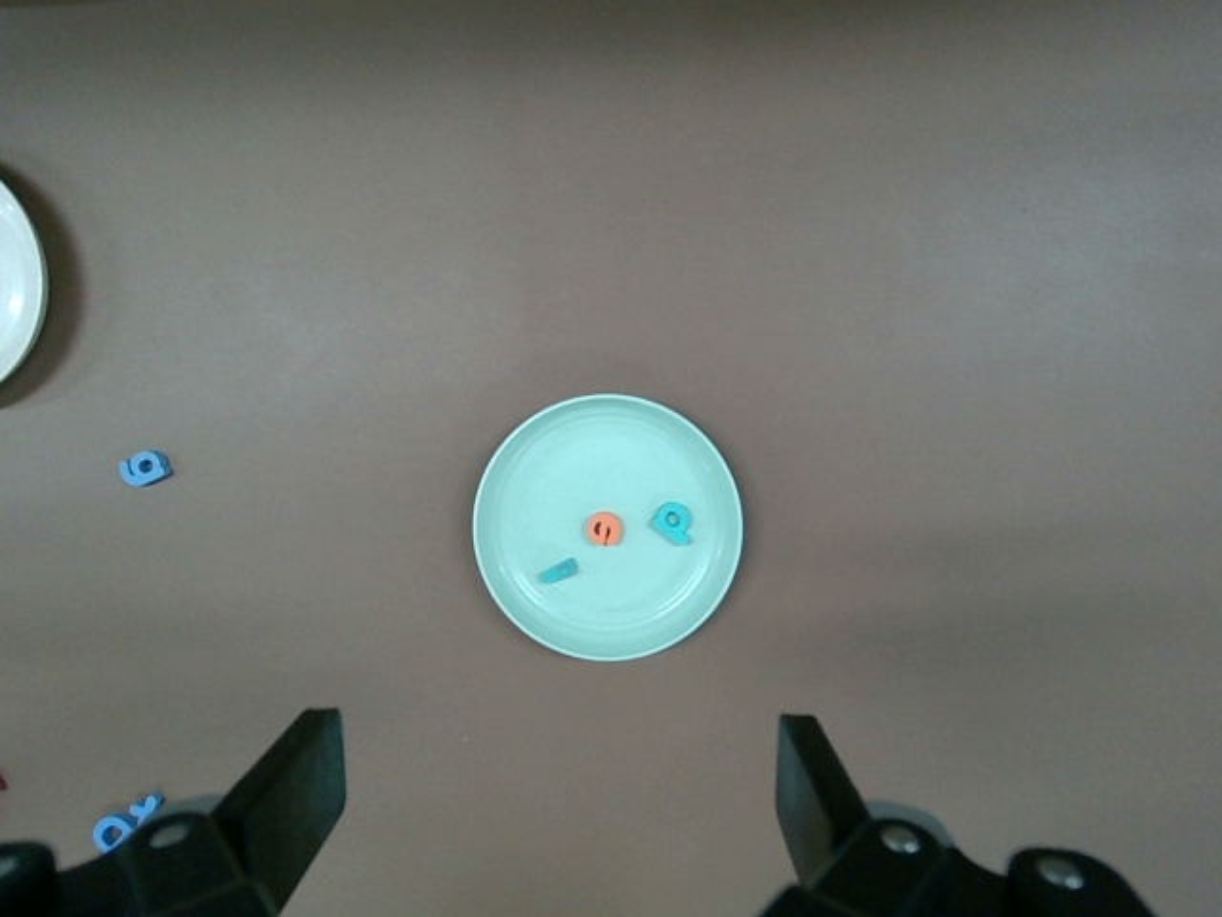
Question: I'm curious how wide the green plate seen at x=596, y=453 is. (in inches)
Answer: 7.8

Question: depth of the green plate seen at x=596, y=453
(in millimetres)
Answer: 559

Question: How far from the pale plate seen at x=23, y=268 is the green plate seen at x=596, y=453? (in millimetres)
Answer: 445

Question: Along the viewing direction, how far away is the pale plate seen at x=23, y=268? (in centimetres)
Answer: 54.1

